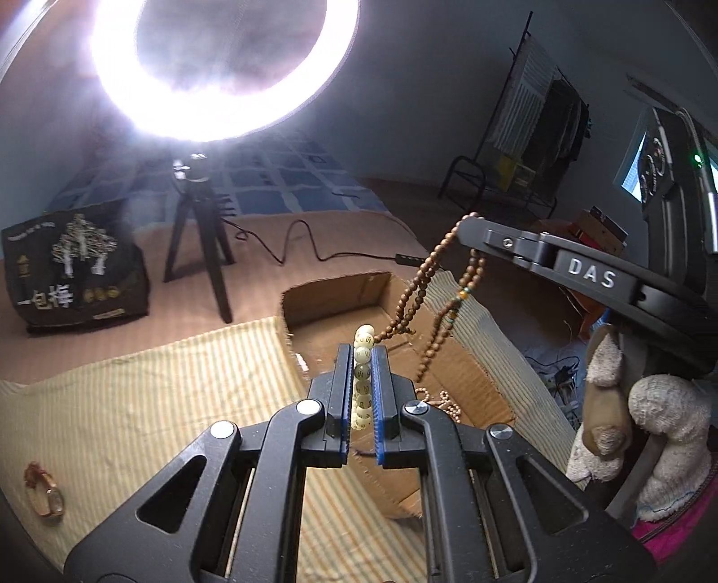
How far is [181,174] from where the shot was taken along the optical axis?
0.748 feet

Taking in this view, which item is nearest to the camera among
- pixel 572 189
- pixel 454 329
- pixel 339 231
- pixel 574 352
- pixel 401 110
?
pixel 454 329

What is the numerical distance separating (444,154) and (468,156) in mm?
253

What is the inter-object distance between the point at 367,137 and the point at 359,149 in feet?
0.31

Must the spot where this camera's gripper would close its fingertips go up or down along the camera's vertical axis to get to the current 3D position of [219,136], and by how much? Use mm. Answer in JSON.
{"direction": "up", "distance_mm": 182}

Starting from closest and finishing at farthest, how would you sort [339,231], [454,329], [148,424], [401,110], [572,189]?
[148,424], [454,329], [339,231], [401,110], [572,189]

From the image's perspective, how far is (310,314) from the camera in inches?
13.47

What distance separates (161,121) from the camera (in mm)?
170

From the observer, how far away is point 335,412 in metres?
0.08

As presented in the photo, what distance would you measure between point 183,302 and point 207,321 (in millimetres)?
52

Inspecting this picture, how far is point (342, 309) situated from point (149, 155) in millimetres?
882

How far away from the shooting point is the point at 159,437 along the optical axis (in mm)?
186

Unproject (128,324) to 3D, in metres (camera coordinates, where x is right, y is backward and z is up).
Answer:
(-0.297, -0.261, -0.052)

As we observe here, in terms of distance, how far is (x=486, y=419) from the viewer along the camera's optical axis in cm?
27.1

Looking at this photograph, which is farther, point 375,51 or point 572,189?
point 572,189

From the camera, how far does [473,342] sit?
40.1cm

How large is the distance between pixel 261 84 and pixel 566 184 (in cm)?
316.2

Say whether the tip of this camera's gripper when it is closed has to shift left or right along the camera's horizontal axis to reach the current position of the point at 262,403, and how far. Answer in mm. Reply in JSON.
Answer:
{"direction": "left", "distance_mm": 99}

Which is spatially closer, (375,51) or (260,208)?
(260,208)

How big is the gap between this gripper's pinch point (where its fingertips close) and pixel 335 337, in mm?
214

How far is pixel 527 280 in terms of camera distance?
4.569 ft

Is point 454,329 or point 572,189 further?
point 572,189

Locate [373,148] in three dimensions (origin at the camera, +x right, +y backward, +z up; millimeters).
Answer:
(94, -1631, 877)

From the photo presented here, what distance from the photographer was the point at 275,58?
0.640 ft

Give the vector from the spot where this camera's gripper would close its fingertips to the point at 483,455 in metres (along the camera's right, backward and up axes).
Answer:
(0.035, 0.070, -0.012)

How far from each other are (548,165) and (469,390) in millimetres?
2331

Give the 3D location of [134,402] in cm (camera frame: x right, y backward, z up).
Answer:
(-23.5, -19.8, -12.3)
